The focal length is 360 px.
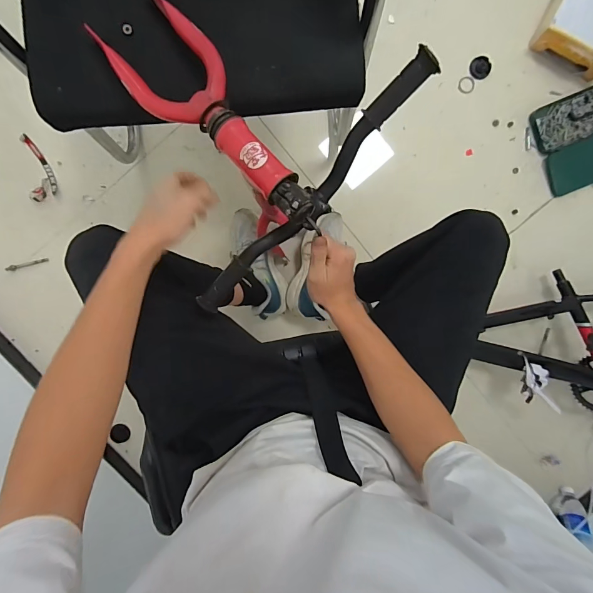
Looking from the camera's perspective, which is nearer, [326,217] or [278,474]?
[278,474]

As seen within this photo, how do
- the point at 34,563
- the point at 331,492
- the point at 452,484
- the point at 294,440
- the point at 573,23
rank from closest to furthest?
the point at 34,563 < the point at 452,484 < the point at 331,492 < the point at 294,440 < the point at 573,23

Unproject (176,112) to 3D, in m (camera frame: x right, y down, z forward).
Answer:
(-0.153, -0.234, 0.455)

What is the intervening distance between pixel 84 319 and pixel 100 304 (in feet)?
0.063

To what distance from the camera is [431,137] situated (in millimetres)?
967

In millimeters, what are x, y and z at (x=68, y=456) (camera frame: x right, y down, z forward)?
(-188, 132, 295)

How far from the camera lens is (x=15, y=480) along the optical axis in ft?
0.922

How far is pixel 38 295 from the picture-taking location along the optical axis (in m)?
0.970

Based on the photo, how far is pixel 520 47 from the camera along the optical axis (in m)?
0.921

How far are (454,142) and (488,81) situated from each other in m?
0.173

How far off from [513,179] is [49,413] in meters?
1.147

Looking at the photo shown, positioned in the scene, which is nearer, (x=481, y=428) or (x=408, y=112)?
(x=408, y=112)

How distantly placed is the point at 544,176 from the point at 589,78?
0.794 ft

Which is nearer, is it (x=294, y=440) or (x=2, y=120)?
(x=294, y=440)

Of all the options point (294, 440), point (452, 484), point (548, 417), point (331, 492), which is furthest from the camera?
point (548, 417)

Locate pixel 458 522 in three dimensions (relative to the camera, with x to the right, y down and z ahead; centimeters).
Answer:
(14.1, 19.7, 31.1)

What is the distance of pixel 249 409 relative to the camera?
0.488 meters

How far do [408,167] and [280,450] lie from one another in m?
0.820

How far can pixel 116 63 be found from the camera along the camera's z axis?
456 millimetres

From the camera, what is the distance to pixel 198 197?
400mm

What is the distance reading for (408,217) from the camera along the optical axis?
988 millimetres

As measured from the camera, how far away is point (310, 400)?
1.601ft

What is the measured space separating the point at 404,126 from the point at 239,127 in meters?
0.679
